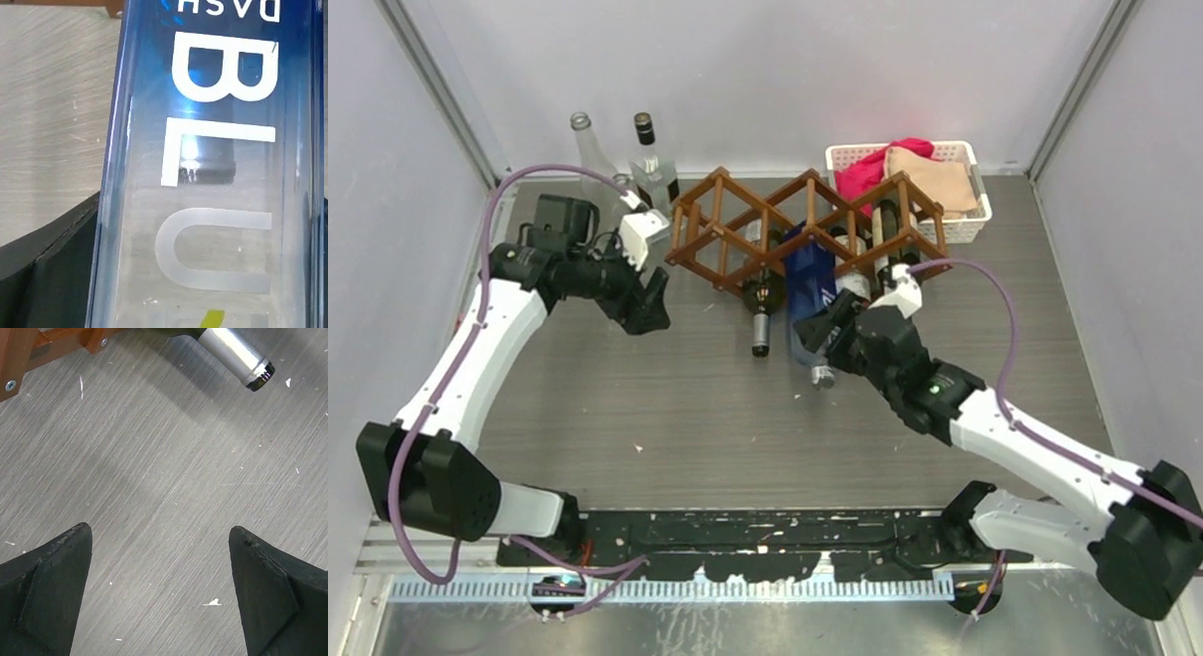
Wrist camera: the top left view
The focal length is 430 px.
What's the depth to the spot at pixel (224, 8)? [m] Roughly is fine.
0.11 meters.
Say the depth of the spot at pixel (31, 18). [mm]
624 millimeters.
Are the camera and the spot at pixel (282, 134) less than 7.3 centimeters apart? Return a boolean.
False
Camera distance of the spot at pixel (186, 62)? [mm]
114 millimeters.
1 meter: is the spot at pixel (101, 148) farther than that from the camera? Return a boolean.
False
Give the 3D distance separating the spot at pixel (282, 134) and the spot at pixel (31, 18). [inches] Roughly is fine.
23 inches.
